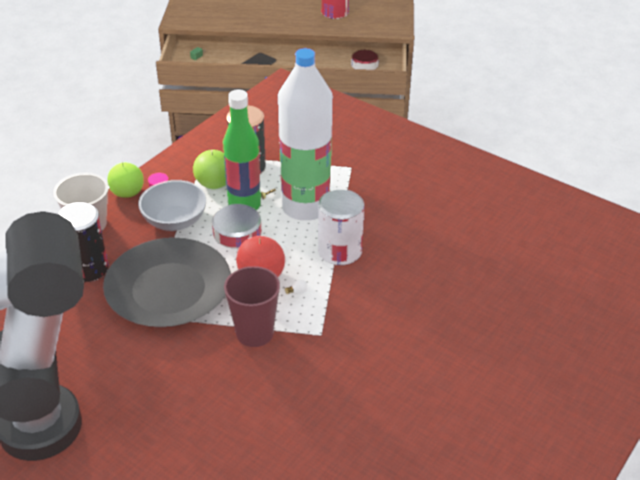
Now find how far the bottle at pixel (305,139) is from the can at pixel (236,225). Roughly is fine.
0.2 metres.
Find the distance between the can at pixel (236,225) and the camera. Roughly is fine.
1.6 metres.
I'm wondering how far pixel (396,169) is from the plate at pixel (166,282). Roughly is fine.
0.5 metres.
I'd like to know the distance between pixel (140,152) and pixel (251,161). Roughly is fine.
1.8 metres.
At what distance from the camera does the bottle at pixel (305,139) appear? Roughly is fine.
1.5 metres.
